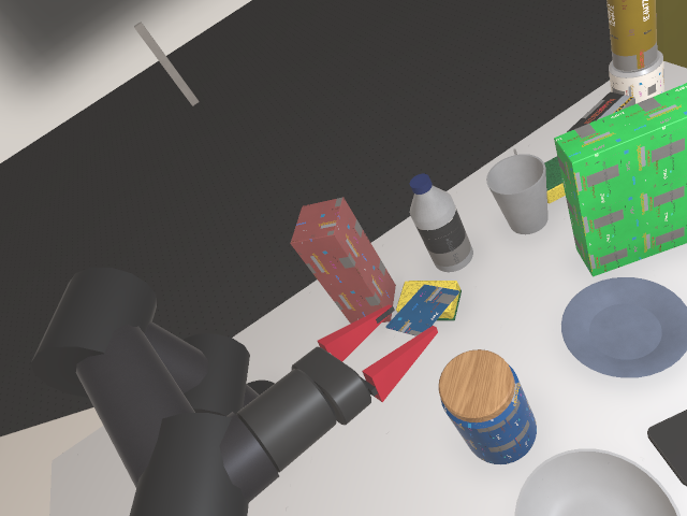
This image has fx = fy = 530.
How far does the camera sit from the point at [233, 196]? 253.9 cm
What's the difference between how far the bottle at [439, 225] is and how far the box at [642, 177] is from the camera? 16.1 cm
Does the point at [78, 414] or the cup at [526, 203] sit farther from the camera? The point at [78, 414]
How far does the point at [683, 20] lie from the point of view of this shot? 159.2 cm
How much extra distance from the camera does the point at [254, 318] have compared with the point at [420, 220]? 112.9 cm
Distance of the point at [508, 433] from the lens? 57.2 cm
